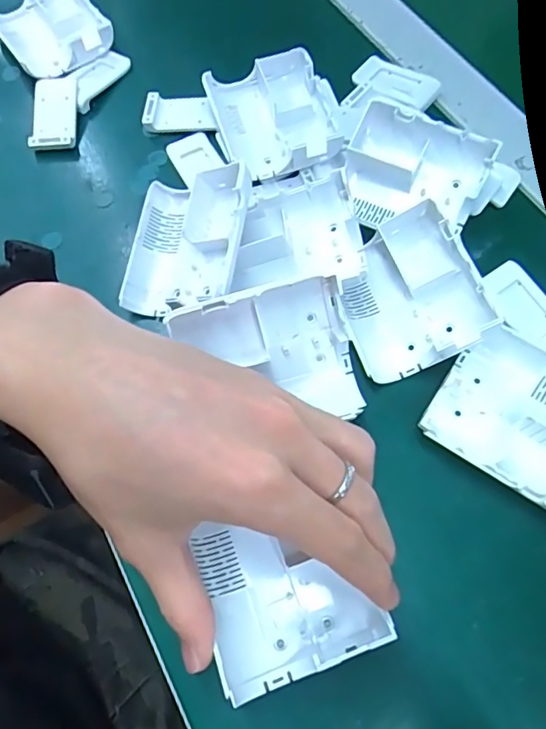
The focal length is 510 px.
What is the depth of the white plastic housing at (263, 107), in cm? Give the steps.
Edge pixels: (255, 60), (293, 172)
Real size ≈ 7.4 cm
Size in the image = √((293 - 255)² + (172 - 60)²) = 118 px
Depth = focal length × real size / size in the image = 510 × 7.4 / 118 = 32.0 cm
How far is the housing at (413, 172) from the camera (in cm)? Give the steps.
Edge pixels: (346, 147), (479, 198)
Real size ≈ 8.2 cm
Size in the image = √((479 - 346)² + (198 - 147)²) = 142 px
Depth = focal length × real size / size in the image = 510 × 8.2 / 142 = 29.5 cm
